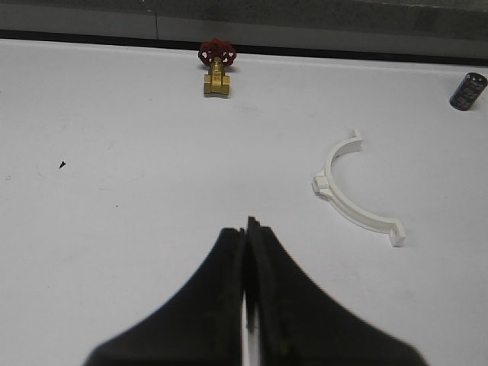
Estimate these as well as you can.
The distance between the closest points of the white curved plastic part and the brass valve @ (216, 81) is 15.9 centimetres.
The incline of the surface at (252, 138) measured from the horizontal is 0 deg.
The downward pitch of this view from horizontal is 52 deg.
